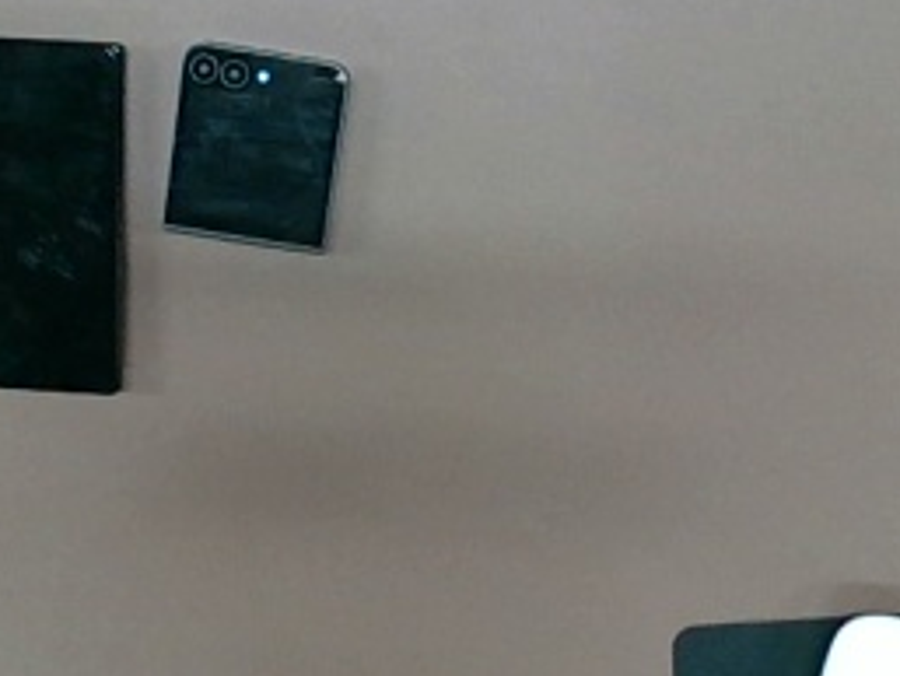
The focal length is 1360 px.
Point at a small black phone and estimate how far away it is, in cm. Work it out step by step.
Pixel: (257, 113)
Edge pixels: (241, 241), (269, 54)
Apparent size = sqrt((269 - 241)^2 + (241 - 54)^2) = 189 px
True size: about 8.4 cm
Distance from the camera = focal length * true size / apparent size = 1360 * 8.4 / 189 = 60.4 cm
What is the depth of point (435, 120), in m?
0.595
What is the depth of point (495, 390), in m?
0.624
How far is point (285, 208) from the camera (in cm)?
60.3
